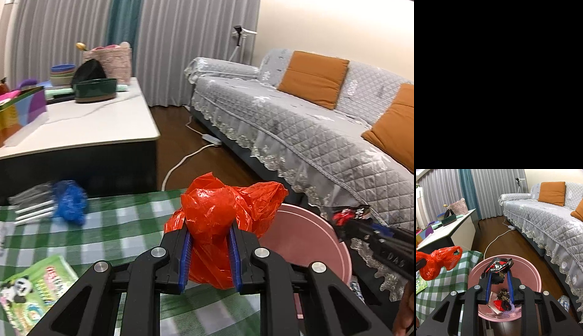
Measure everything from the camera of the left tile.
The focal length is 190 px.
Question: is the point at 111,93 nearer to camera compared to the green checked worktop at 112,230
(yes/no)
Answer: no

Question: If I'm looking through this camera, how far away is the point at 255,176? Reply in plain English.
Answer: Roughly 984 millimeters from the viewpoint.

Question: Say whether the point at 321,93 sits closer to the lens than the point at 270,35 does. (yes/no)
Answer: yes

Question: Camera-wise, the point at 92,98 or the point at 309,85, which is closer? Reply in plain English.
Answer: The point at 92,98 is closer to the camera.

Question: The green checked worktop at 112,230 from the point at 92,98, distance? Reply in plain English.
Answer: Straight line: 395 millimeters.

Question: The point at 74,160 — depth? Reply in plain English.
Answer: It's 229 millimeters away.

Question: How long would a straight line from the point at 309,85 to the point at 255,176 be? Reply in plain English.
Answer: It comes to 764 millimeters.

